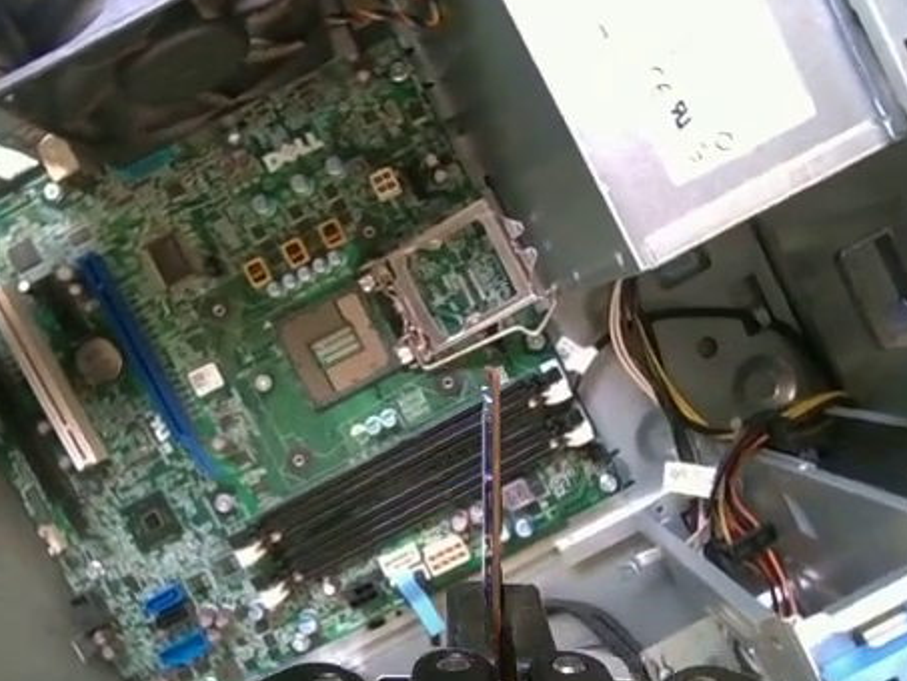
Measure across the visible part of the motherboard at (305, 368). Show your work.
True size ≈ 25.0 cm
Edges: (26, 509), (532, 254)
Apparent size = √((532 − 26)² + (509 − 254)²) = 567 px
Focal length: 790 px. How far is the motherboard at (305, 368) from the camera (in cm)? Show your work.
Depth = focal length × true size ÷ apparent size = 790 × 25.0 ÷ 567 = 34.8 cm
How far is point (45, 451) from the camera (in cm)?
34.5
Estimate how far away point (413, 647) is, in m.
0.377
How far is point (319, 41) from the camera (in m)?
0.274
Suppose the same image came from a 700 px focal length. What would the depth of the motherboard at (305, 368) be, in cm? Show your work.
Depth = focal length × true size ÷ apparent size = 700 × 25.0 ÷ 567 = 30.9 cm
